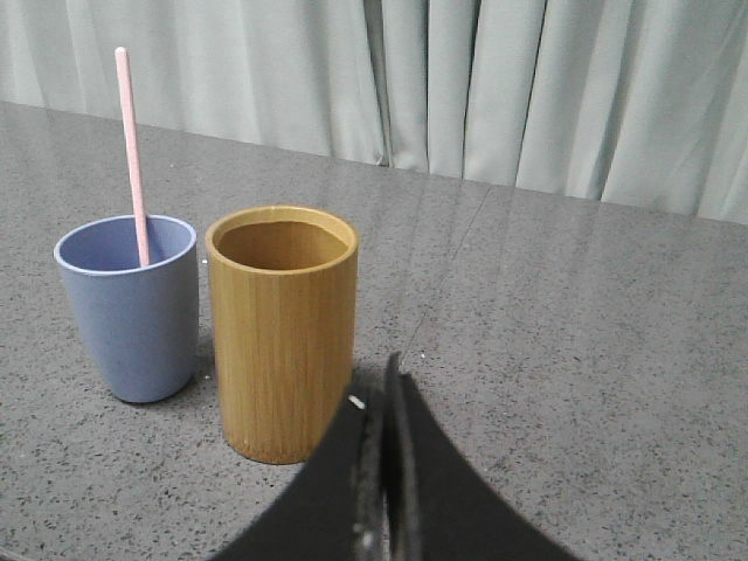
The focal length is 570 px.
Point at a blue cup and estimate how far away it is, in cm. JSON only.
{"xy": [136, 312], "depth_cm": 33.0}
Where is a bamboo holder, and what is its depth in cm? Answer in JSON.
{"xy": [289, 297], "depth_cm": 28.4}
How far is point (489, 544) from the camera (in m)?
0.063
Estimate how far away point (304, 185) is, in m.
0.738
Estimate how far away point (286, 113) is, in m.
0.840
